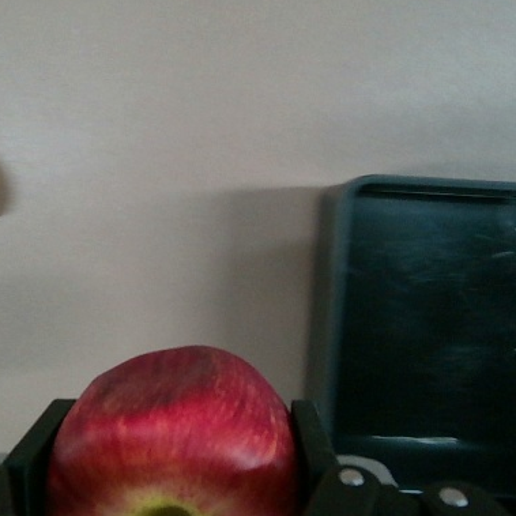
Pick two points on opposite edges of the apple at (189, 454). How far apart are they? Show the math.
Actual span ≈ 5.9 cm
Opposite edges: (52, 454), (296, 454)
Span in the image = 296 − 52 = 244 px
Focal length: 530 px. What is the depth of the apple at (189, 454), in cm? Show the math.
Depth = focal length × actual span / span in the image = 530 × 5.9 / 244 = 12.8 cm
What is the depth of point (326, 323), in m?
0.40
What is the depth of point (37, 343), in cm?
39.6
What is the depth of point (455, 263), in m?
0.38
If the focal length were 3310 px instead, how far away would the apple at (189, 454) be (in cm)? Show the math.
Depth = focal length × actual span / span in the image = 3310 × 5.9 / 244 = 80.0 cm
